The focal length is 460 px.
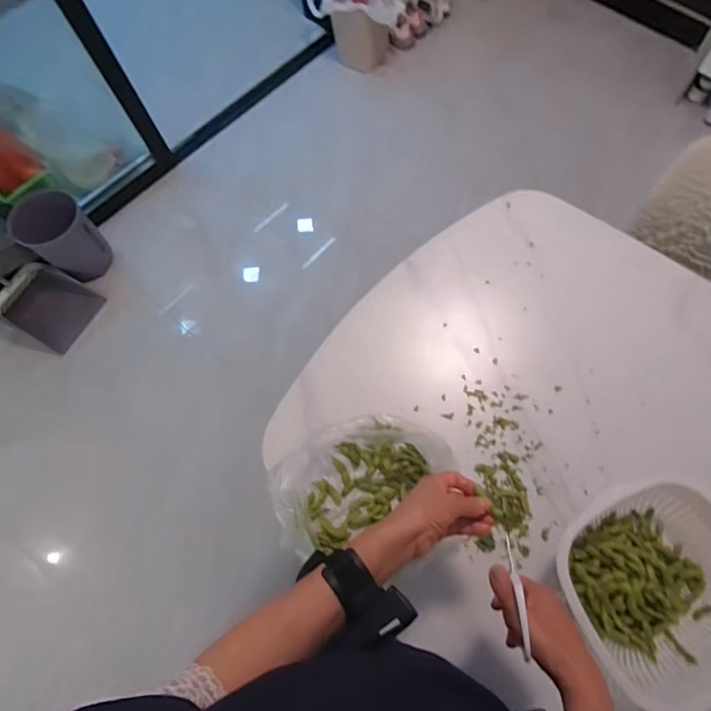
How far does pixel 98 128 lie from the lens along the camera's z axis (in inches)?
69.97

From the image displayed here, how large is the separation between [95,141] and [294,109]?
739mm

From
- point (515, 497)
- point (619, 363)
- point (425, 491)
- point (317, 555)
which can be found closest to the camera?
point (317, 555)

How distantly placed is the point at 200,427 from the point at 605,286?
4.076 feet

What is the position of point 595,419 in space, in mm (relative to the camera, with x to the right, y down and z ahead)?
(381, 102, 696)

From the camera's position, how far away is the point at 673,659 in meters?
0.547

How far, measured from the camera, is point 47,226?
5.167ft

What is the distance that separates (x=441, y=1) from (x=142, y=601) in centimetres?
255.3

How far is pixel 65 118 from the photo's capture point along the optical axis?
68.11 inches

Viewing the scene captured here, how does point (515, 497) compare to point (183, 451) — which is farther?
point (183, 451)

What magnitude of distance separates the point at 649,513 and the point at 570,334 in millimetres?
302

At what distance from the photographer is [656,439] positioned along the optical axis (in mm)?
684

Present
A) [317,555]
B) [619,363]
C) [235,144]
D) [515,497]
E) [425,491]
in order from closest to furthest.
[317,555], [425,491], [515,497], [619,363], [235,144]

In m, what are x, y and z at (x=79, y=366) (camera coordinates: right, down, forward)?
(-0.893, 0.044, 1.602)

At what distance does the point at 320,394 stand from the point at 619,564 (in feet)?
1.600

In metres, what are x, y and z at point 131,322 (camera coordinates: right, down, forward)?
(-0.733, -0.102, 1.617)

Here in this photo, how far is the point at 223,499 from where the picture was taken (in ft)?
4.911

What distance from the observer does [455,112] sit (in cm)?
203.0

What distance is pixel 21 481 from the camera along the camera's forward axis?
4.882 feet

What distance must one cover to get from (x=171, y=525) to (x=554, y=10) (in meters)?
2.638

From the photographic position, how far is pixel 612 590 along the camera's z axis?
56.2 cm

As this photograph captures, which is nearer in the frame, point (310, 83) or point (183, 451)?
point (183, 451)

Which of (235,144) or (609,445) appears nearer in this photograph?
(609,445)
